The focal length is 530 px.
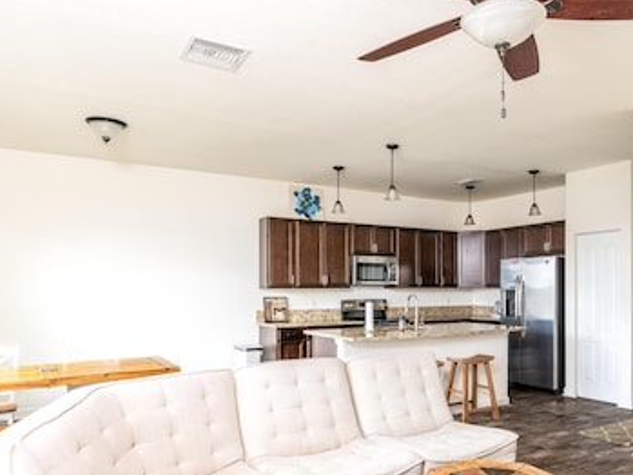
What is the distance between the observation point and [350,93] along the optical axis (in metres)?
3.72

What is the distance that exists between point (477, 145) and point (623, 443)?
9.54 ft

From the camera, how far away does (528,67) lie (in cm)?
246

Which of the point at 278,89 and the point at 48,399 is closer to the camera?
the point at 278,89

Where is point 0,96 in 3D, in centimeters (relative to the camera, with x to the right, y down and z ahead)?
(-214, -94, 406)

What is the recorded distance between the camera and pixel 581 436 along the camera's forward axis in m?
4.19

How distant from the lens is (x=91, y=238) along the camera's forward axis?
5.71 m

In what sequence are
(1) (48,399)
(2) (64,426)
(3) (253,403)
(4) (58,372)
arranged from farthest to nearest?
(1) (48,399)
(4) (58,372)
(3) (253,403)
(2) (64,426)

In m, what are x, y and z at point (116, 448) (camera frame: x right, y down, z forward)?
(-0.82, 0.88, 2.22)

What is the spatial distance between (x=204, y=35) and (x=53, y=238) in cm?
341

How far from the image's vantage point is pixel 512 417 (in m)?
4.87

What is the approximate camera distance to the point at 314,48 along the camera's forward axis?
3064 mm

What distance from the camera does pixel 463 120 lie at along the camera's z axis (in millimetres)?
4184

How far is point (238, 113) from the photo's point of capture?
424 cm

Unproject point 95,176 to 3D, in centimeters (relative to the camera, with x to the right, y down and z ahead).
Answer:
(-223, -59, 582)

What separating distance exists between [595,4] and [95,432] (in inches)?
100

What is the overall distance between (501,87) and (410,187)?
12.0ft

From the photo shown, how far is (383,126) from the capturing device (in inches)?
173

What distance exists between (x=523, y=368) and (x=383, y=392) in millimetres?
3951

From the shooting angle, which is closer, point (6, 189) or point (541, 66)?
point (541, 66)

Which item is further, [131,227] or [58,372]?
[131,227]

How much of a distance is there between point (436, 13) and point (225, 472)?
2435mm

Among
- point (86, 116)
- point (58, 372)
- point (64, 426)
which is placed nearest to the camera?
point (64, 426)
